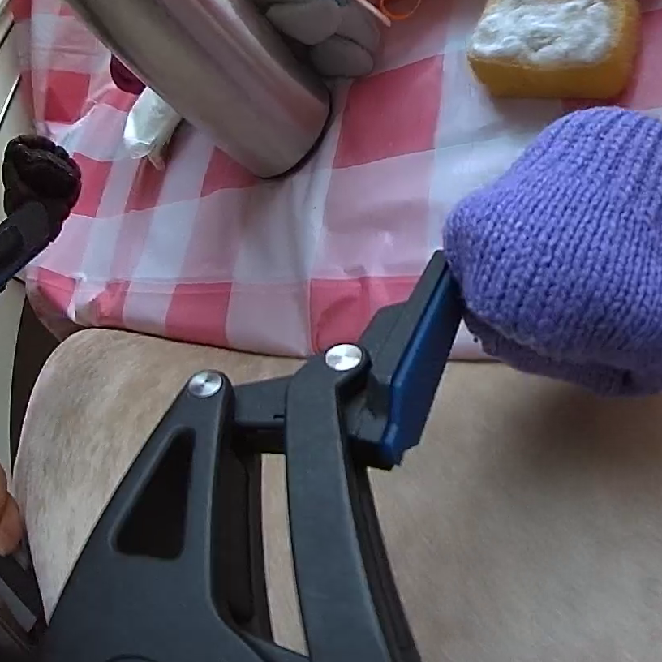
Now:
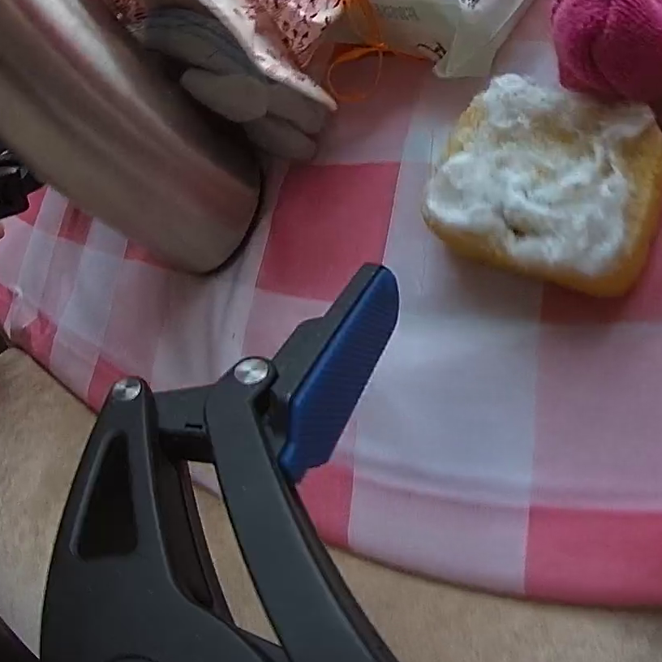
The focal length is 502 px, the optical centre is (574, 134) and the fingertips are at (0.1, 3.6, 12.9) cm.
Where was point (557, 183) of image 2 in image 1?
[559, 11]
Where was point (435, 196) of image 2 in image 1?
[477, 42]
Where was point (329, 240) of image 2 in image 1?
[392, 118]
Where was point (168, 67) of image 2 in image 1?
[257, 6]
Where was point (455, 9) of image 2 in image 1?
out of view
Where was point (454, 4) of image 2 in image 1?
out of view
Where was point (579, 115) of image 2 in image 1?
out of view
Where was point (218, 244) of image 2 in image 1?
[297, 146]
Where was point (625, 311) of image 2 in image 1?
[622, 105]
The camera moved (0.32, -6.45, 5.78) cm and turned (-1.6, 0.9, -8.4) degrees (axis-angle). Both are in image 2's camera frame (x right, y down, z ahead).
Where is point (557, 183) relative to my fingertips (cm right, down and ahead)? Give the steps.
Match in image 1: (559, 11)
Lens distortion: small
Without the rotation = (559, 11) rotated by (1.6, -0.9, 8.4) degrees = (570, -5)
Parallax in y = -5 - 183 = -188 px
Pixels from centre = -5 - 134 = -139 px
Depth = (focal length × move down - pixels from centre × move ahead) / parallax = (502 × (-6.45) - (-139) × 5.78) / (-188) = (-3237.9 - (-803.42)) / (-188) = -2434.48 / (-188) = 12.9 cm
Right of the camera = (x - centre x) × depth / focal length = (557 - 574) × 12.9 / 502 = -0.4 cm
Down from the camera = (y - centre y) × depth / focal length = (183 - 134) × 12.9 / 502 = 1.3 cm
From the fingertips = (right, down, depth) - fingertips = (-0.4, 1.3, 12.9) - (0.1, 3.6, 12.9) = (-0.5, -2.3, 0.0) cm
Between the fingers? no
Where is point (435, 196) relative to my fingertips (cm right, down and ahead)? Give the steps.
Match in image 1: (477, 42)
Lens distortion: small
Without the rotation = (477, 42) rotated by (1.6, -0.9, 8.4) degrees = (484, 13)
Parallax in y = 13 - 196 = -183 px
Pixels from centre = 13 - 134 = -121 px
Depth = (focal length × move down - pixels from centre × move ahead) / parallax = (502 × (-6.45) - (-121) × 5.78) / (-183) = (-3237.9 - (-699.38)) / (-183) = -2538.52 / (-183) = 13.9 cm
Right of the camera ≈ -4.0 cm
Down from the camera ≈ 1.8 cm
From the fingertips = (right, down, depth) - fingertips = (-4.0, 1.8, 13.9) - (0.1, 3.6, 12.9) = (-4.1, -1.8, 1.0) cm
Between the fingers? maybe
